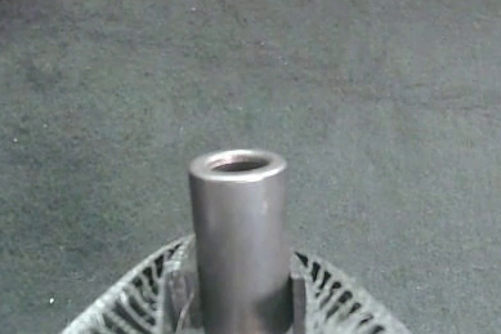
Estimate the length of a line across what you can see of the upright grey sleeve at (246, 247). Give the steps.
Real size ≈ 1.8 cm
Endpoints: (196, 250), (287, 245)
Apparent size = √((287 - 196)² + (250 - 245)²) = 91 px
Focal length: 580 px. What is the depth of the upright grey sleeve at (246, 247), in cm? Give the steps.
Distance = focal length × real size / apparent size = 580 × 1.8 / 91 = 11.5 cm
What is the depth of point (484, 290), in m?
0.234
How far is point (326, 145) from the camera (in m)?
0.241
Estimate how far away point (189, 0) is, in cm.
25.4
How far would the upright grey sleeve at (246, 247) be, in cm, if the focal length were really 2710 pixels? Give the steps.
Distance = focal length × real size / apparent size = 2710 × 1.8 / 91 = 53.6 cm
